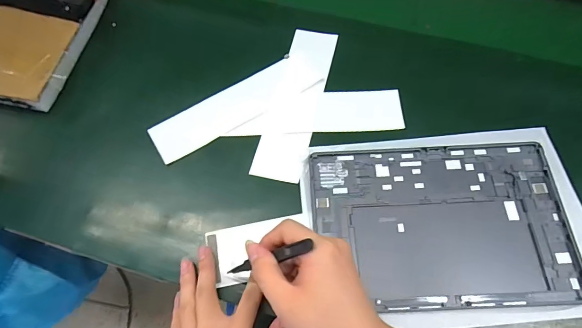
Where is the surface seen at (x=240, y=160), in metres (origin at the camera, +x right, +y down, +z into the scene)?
(-0.057, -0.004, 0.395)

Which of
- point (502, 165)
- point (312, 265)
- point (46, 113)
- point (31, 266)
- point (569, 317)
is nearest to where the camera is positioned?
point (312, 265)

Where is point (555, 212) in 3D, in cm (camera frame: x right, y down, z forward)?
(27.4, 5.1, 35.5)

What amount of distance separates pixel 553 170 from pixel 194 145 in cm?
39.7

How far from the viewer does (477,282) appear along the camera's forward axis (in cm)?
33.2

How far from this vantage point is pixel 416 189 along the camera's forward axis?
1.218ft

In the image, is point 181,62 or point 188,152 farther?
point 181,62

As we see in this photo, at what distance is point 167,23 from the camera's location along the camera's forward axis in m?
0.53

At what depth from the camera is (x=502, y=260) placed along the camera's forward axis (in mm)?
340

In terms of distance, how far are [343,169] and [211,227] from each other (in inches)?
6.17

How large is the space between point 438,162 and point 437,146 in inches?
0.73

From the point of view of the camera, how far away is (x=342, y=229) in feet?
1.17

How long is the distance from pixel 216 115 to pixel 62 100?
202 mm

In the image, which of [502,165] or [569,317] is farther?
[502,165]

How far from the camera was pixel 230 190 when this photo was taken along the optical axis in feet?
1.25

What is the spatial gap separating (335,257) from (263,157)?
172 millimetres

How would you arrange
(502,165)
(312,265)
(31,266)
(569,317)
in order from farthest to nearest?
1. (31,266)
2. (502,165)
3. (569,317)
4. (312,265)

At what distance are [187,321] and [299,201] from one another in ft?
0.52

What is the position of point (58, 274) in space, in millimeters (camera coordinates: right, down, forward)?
(-371, 176, 548)

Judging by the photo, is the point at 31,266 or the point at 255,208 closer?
the point at 255,208

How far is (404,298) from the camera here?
325 millimetres

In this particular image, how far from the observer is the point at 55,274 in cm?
54.3

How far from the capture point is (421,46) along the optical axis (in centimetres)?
45.7
